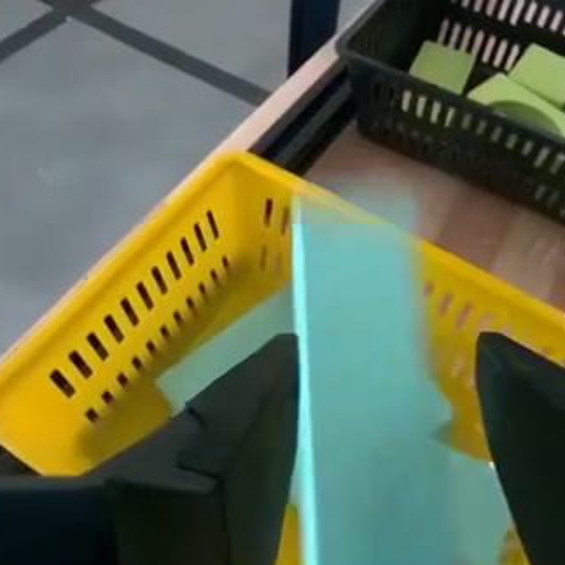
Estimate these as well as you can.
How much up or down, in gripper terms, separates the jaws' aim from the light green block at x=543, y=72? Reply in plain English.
Nudge it 4.9 centimeters up.
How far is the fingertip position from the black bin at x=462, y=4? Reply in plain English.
It measures 26.1 centimeters.
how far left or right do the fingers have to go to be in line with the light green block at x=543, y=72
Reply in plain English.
8.7 centimeters right to line up with the light green block at x=543, y=72.
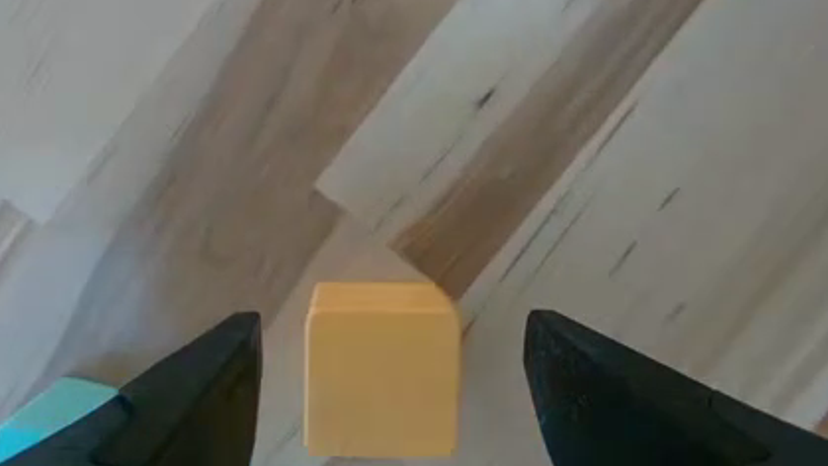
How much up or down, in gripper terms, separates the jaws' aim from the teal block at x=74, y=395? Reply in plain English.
Nudge it 3.0 centimeters down.
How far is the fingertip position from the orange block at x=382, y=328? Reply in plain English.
It measures 1.2 centimeters.
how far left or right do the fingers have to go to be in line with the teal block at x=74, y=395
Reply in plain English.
7.2 centimeters left to line up with the teal block at x=74, y=395.
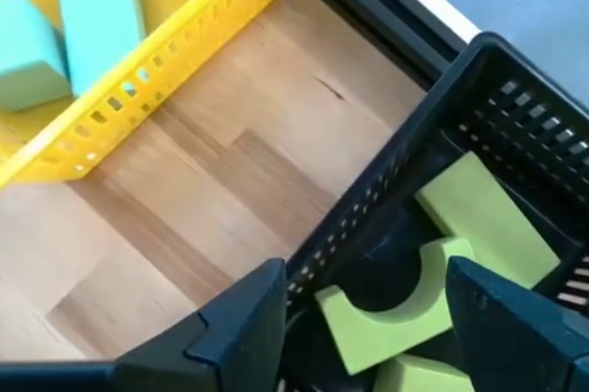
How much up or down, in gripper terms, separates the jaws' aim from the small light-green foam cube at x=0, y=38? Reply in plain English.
Nudge it 5.8 centimeters up.
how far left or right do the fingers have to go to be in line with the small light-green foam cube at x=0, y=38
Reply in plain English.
13.1 centimeters left to line up with the small light-green foam cube at x=0, y=38.
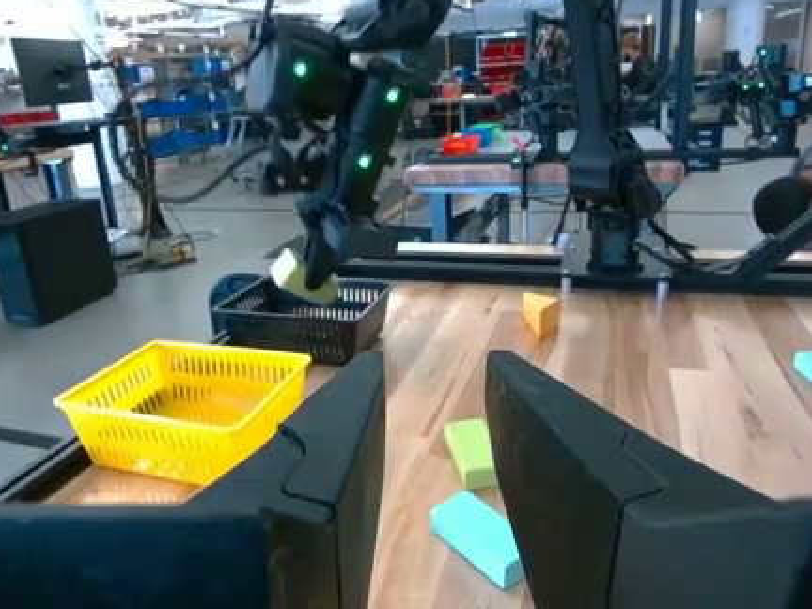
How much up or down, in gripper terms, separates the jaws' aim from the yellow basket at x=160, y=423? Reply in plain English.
Nudge it 16.9 centimeters down.
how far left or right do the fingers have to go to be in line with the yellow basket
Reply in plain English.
15.8 centimeters left to line up with the yellow basket.
